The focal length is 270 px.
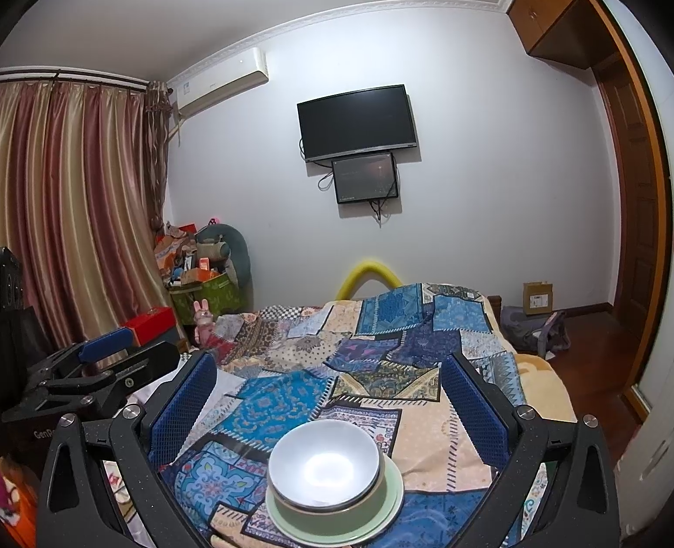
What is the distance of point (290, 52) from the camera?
1.512 metres

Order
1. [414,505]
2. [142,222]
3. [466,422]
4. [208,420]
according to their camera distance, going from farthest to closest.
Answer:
1. [142,222]
2. [208,420]
3. [414,505]
4. [466,422]

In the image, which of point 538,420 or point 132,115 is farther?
point 132,115

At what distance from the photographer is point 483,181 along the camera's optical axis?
1496mm

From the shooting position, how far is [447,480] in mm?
285

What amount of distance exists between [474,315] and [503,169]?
1196 mm

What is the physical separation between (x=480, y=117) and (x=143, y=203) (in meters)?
2.558

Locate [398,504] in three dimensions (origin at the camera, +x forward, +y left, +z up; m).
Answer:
(0.245, -0.083, -0.294)

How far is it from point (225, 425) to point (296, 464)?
0.240 metres

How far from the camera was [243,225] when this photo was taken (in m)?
1.961

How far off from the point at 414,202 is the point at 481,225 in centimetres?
48.4

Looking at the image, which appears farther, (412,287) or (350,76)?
(350,76)

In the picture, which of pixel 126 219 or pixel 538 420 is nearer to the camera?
pixel 538 420

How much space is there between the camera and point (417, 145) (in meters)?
1.497

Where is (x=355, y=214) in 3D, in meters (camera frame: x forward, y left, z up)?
(1.755, -0.125, 0.393)

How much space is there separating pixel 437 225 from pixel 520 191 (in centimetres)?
66.4

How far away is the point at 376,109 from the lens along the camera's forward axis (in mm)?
1470

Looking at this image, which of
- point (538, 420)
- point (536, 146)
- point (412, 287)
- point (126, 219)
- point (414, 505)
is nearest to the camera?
point (538, 420)

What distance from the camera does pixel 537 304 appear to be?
131.1 cm

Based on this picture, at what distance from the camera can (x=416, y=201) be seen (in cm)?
163.8

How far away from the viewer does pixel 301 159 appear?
5.696ft

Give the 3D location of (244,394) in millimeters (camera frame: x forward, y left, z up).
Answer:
(611, 234, -306)

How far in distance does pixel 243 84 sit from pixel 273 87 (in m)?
0.254
